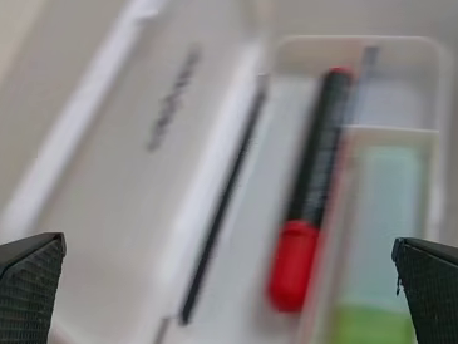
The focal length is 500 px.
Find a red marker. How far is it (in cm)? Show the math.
Pixel: (311, 192)
Endpoints: (293, 185), (329, 194)
Size in pixels = sqrt((329 - 293)**2 + (194 - 185)**2) = 37 px
True size ~ 1.6 cm
Distance from the camera = focal length * true size / size in pixels = 500 * 1.6 / 37 = 21.6 cm
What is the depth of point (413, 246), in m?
0.10
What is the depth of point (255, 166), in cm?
23.5
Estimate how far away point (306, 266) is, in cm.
19.9
